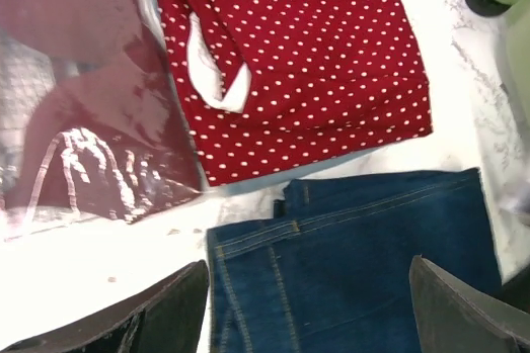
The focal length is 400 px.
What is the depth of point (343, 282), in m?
0.318
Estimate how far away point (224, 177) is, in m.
0.315
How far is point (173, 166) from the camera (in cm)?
33.6
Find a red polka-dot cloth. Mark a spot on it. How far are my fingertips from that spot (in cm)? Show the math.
Where the fingertips would meet: pixel (308, 269), depth ~ 14.9 cm
Red polka-dot cloth: pixel (325, 43), depth ~ 33.3 cm
Forward = object depth - fingertip depth = 33.3 - 14.9 = 18.4 cm
Right of the fingertips ~ 1.2 cm
Down from the fingertips ~ -16.7 cm
Straight-line distance = sqrt(forward**2 + right**2 + down**2) = sqrt(18.4**2 + 1.2**2 + (-16.7)**2) = 24.9 cm
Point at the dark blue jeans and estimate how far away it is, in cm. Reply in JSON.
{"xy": [312, 309], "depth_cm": 31.3}
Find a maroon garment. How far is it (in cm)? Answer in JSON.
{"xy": [107, 150], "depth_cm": 32.2}
